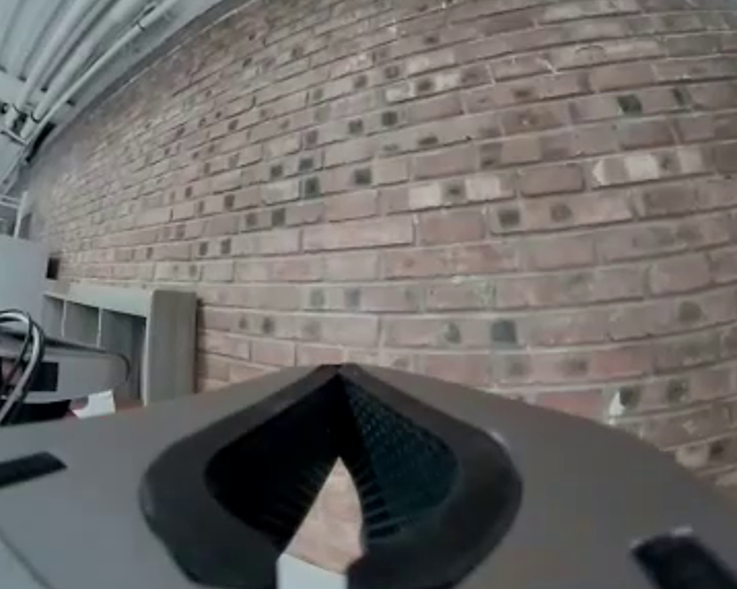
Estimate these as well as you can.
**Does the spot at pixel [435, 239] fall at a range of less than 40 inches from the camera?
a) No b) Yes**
b

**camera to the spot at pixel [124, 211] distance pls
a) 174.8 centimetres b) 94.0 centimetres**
b

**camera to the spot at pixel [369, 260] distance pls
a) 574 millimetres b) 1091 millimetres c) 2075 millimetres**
a

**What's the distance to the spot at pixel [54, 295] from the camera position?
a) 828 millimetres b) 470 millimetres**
a

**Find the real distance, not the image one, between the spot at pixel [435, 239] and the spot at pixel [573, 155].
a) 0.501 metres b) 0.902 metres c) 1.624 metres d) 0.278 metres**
d

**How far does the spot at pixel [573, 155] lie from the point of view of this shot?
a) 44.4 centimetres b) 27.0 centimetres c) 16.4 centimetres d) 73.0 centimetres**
a

